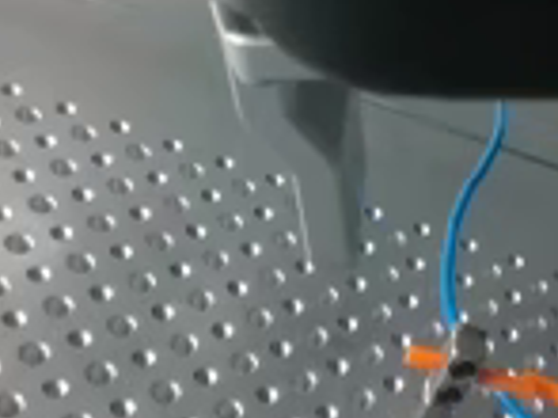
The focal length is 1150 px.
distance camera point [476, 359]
18.1 centimetres

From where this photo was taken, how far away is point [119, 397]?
36.2 centimetres

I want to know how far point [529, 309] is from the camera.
43.0 centimetres

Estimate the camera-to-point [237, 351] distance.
38.4 centimetres

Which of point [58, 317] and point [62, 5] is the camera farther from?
point [62, 5]

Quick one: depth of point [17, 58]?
45.8 centimetres

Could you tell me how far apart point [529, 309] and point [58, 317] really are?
17.0 centimetres

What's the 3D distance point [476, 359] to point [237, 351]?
20.9 centimetres

